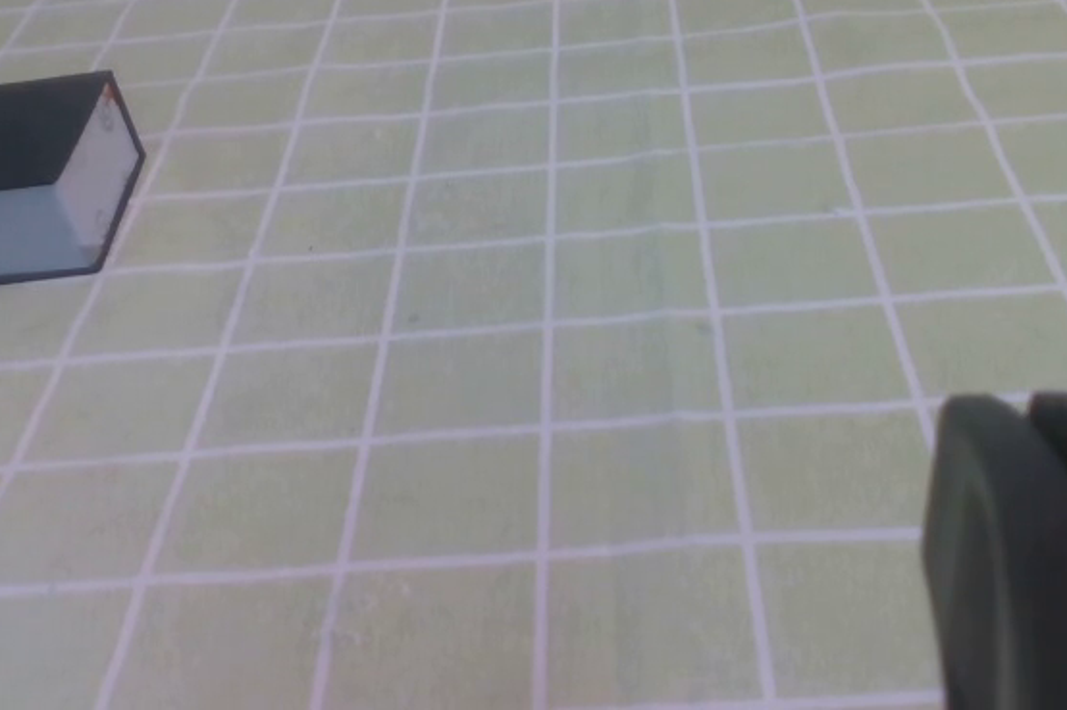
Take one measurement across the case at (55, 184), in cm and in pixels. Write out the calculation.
Physical span ≈ 7.2 cm
Edges: (55, 77), (55, 278)
Apparent span = 278 − 77 = 201 px
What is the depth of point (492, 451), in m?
0.320
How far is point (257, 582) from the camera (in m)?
0.296
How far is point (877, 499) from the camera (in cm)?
29.2
